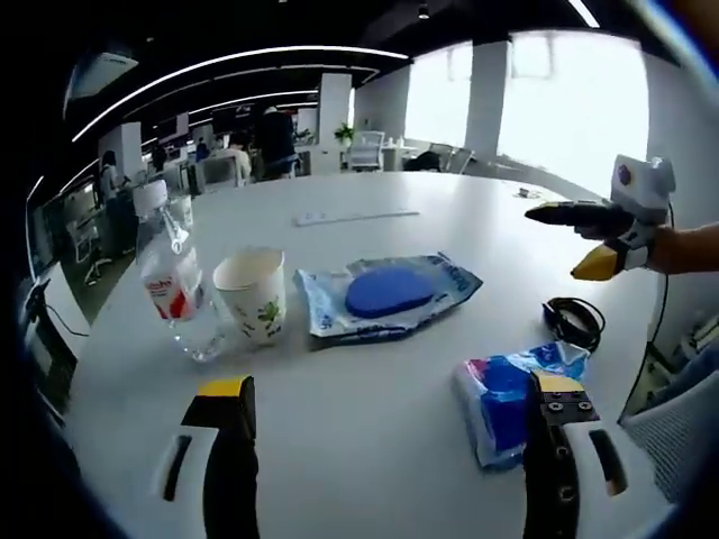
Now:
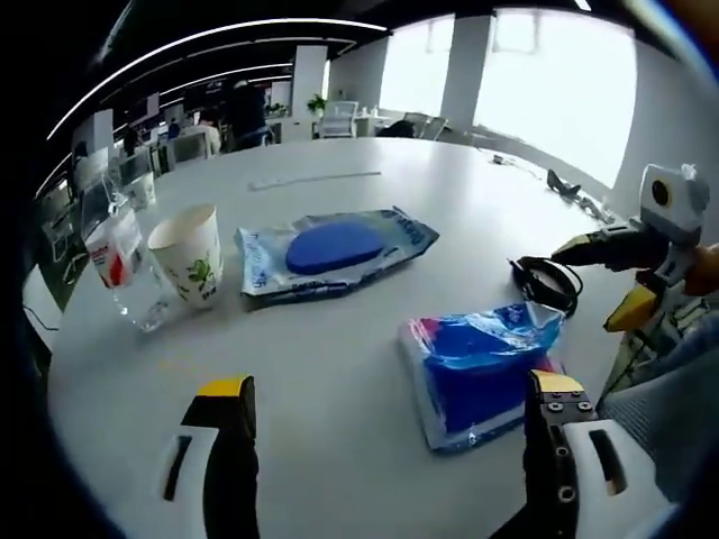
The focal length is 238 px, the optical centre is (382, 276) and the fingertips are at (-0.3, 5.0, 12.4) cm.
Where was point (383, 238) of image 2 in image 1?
[433, 284]
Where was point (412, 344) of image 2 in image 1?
[468, 381]
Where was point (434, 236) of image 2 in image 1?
[478, 283]
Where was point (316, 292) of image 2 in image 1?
[378, 335]
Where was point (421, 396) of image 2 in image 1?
[475, 425]
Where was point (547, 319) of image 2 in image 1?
[574, 357]
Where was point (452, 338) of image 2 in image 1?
[497, 376]
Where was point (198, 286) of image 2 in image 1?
[265, 326]
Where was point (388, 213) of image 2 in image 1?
[434, 260]
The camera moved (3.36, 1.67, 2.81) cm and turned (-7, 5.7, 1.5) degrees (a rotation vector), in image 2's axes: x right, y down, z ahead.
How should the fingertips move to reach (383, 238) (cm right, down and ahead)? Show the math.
Same point in image 1: (433, 284)
Lens distortion: small
Without the rotation = (433, 284) rotated by (7, -5.7, -1.5) degrees = (409, 254)
Parallax in x = 409 − 383 = 26 px
Pixels from centre = 409 − 382 = 27 px
Depth = (focal length × move right − pixels from centre × move ahead) / parallax = (238 × 3.36 − 27 × 2.81) / 26 = (799.68 − 75.87) / 26 = 723.81 / 26 = 27.8 cm
Right of the camera = (x − centre x) × depth / focal length = (383 − 382) × 27.8 / 238 = 0.1 cm
Down from the camera = (y − centre y) × depth / focal length = (238 − 276) × 27.8 / 238 = -4.4 cm
Offset = (right, down, depth) − fingertips = (0.1, -4.4, 27.8) − (-0.3, 5.0, 12.4) = (0.4, -9.4, 15.4) cm
Between the fingers? no
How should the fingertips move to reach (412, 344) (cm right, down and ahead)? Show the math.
Same point in image 1: (468, 381)
Lens distortion: too large to triangulate
Depth ≈ 16.1 cm
Right of the camera = (x − centre x) × depth / focal length = (412 − 382) × 16.1 / 238 = 2.0 cm
Down from the camera = (y − centre y) × depth / focal length = (344 − 276) × 16.1 / 238 = 4.6 cm
Offset = (right, down, depth) − fingertips = (2.0, 4.6, 16.1) − (-0.3, 5.0, 12.4) = (2.3, -0.4, 3.7) cm
Between the fingers? no
